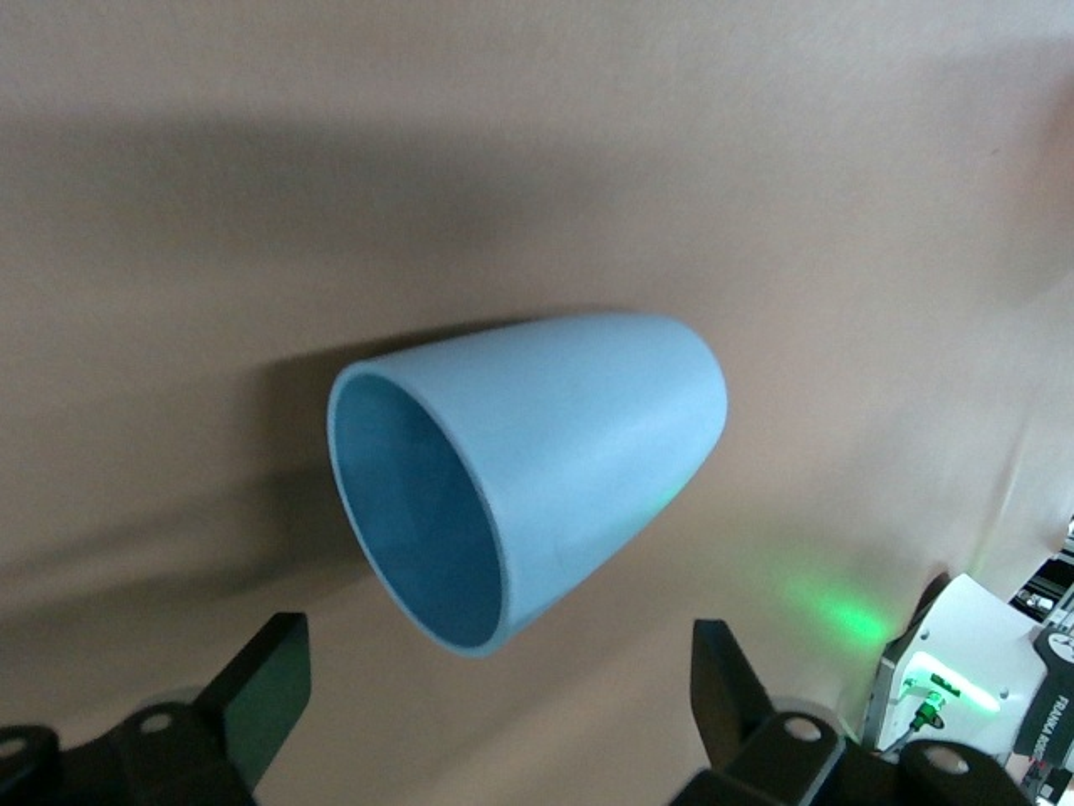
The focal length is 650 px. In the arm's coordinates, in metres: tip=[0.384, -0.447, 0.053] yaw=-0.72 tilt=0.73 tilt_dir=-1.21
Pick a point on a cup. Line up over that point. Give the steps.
Cup: pixel (529, 469)
Where the gripper would land: (391, 548)
Gap right in the picture ≈ 0.003 m
Gap up in the picture ≈ 0.057 m
Picture right, in the arm's axes = (cos(yaw), sin(yaw)) = (cos(-0.72), sin(-0.72)) = (0.752, -0.659)
Picture up, in the arm's axes = (-sin(yaw), cos(yaw)) = (0.659, 0.752)
Move = gap right × picture right + gap up × picture up = 0.003 × (0.752, -0.659) + 0.057 × (0.659, 0.752) = (0.040, 0.041) m
Target = tip + move = (0.384, -0.447) + (0.040, 0.041) = (0.424, -0.406) m
Distance to move = √(0.040² + 0.041²) = 0.057 m
Already lined up (within 0.02 m)? 0.057 ≥ 0.02, so no
